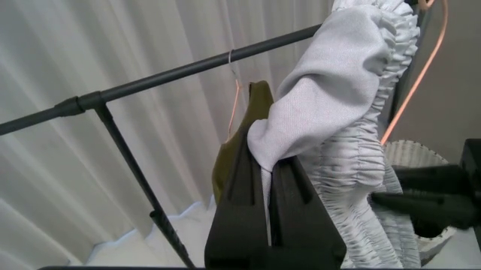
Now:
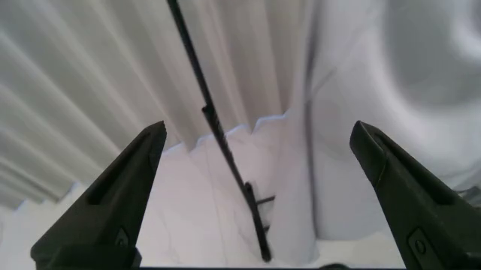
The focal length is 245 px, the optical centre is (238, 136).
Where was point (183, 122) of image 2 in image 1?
[137, 208]
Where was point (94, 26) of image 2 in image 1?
[40, 131]
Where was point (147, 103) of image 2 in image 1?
[97, 195]
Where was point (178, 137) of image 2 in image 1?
[131, 224]
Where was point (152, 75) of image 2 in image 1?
[102, 167]
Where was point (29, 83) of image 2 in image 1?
out of view
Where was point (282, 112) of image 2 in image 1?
hidden
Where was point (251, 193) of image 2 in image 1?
out of view
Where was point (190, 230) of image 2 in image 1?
out of view
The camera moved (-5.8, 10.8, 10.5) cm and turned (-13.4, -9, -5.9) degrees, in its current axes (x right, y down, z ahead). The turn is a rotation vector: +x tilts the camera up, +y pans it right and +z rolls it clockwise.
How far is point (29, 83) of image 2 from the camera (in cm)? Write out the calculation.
Same point in image 1: out of view, so can't triangulate
Depth by eye ≈ 108.4 cm
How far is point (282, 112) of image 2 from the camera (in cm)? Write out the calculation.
Same point in image 1: hidden, so can't triangulate
Depth by eye ≈ 158.9 cm
